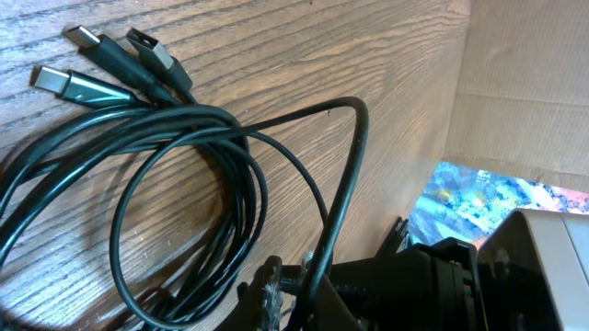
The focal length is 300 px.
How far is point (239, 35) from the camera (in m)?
0.163
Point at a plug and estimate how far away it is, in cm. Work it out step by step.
Position in the image: (83, 90)
Edge pixels: (87, 106), (96, 79)
Apparent size = √((96 − 87)² + (106 − 79)²) = 28 px
Physical size ≈ 1.0 cm
Depth = focal length × physical size / apparent size = 300 × 1.0 / 28 = 10.7 cm
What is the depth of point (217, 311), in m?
0.205
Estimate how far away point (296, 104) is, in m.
0.222
